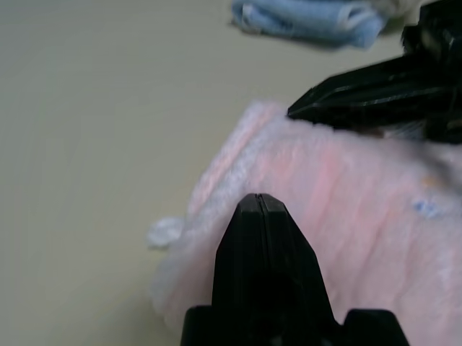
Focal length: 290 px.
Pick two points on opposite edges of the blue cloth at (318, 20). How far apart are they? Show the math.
True size ≈ 16.4 cm
Edge pixels: (233, 14), (384, 26)
Size in pixels = √((384 − 233)² + (26 − 14)²) = 151 px
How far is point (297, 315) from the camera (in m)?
0.064
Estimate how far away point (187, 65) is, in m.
0.305
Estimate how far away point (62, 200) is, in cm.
20.2
